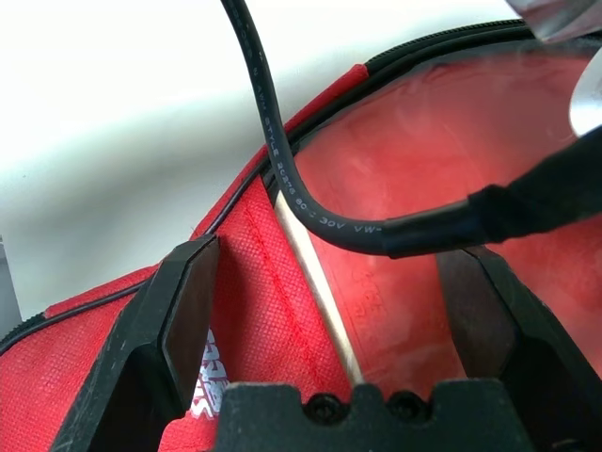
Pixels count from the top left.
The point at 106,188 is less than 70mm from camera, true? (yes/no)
no

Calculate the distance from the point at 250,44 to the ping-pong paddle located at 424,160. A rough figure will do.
It comes to 7cm.

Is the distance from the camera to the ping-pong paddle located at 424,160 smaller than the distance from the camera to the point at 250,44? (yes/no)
no

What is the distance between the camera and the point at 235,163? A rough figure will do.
Depth: 14cm.

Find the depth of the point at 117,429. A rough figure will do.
I'd say 6cm.

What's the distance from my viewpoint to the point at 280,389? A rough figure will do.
Around 6cm.

